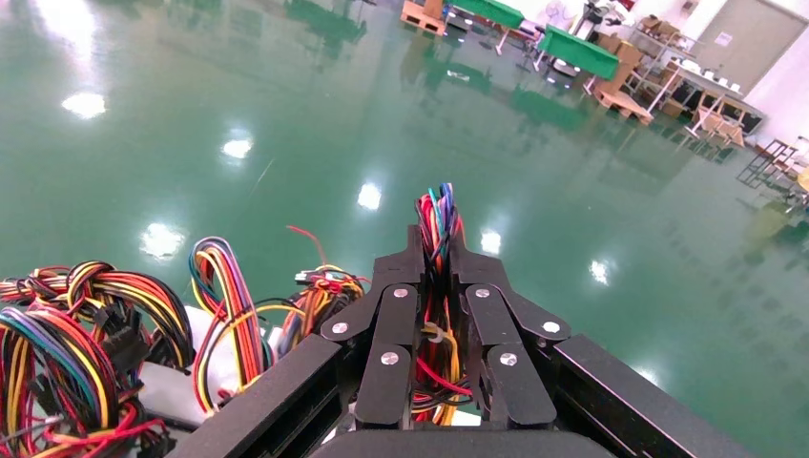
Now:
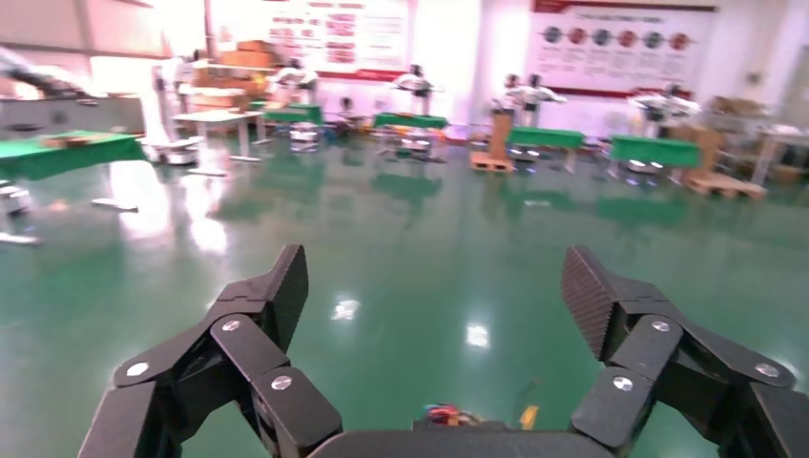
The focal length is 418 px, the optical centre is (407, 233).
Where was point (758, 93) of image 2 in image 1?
[684, 24]
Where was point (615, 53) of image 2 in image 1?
out of view
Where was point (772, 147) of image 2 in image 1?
[673, 79]
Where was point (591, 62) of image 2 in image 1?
out of view
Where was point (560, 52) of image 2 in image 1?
out of view
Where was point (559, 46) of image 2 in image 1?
out of view
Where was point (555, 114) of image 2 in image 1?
out of view
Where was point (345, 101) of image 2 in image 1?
out of view
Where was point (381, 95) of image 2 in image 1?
out of view
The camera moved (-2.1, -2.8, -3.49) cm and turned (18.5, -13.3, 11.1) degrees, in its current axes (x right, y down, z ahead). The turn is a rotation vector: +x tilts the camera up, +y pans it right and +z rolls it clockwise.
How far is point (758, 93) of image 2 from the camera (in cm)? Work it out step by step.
Same point in image 1: (684, 24)
Lens distortion: small
Corrected for the turn = (684, 24) rotated by (-18.5, 13.3, -11.1) degrees = (761, 92)
Shift in x = 761 - 758 = 3 px, too small to triangulate
Depth ~ 489.1 cm
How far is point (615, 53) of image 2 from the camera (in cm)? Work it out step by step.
Same point in image 1: out of view, so can't triangulate
Depth ~ 502.7 cm
